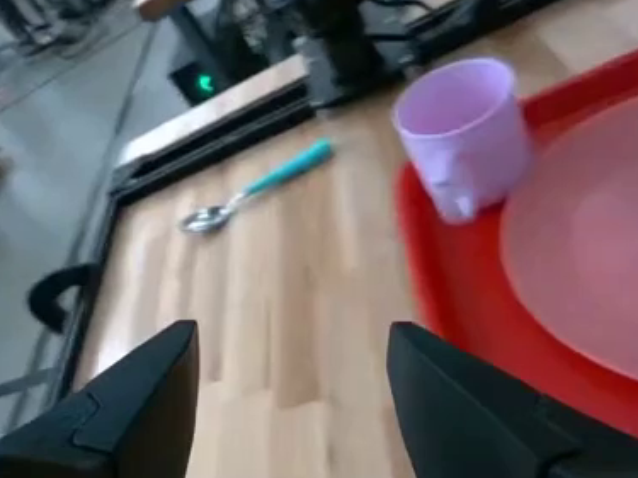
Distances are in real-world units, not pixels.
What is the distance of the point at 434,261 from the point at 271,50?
7.128 ft

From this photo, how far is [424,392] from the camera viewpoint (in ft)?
0.30

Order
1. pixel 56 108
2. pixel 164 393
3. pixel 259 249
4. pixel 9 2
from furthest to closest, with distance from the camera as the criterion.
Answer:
pixel 9 2 > pixel 56 108 > pixel 259 249 > pixel 164 393

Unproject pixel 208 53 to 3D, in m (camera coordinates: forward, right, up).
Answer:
(1.832, -0.374, 0.622)

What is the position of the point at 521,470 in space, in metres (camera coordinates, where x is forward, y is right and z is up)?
(0.067, 0.023, -0.027)

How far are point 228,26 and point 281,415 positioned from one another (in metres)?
2.01

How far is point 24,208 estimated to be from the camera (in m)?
3.22

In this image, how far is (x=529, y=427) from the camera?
2.67 inches

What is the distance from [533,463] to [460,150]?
34.9cm

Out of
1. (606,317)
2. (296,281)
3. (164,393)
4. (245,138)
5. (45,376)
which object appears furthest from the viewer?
(45,376)

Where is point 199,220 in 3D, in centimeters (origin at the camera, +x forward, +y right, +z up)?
(63.5, -14.0, 2.2)

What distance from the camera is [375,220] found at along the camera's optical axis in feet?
1.68

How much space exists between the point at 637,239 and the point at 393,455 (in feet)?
0.68

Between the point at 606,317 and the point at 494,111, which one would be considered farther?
the point at 494,111

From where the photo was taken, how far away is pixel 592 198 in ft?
1.33

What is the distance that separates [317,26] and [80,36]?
5.50 metres

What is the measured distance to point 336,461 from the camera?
37.0 centimetres

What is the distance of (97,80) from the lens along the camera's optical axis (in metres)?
4.23

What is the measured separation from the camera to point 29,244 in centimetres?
285.3

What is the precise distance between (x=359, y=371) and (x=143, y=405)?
0.35 metres

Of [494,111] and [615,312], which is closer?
[615,312]

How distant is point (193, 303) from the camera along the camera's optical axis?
547mm
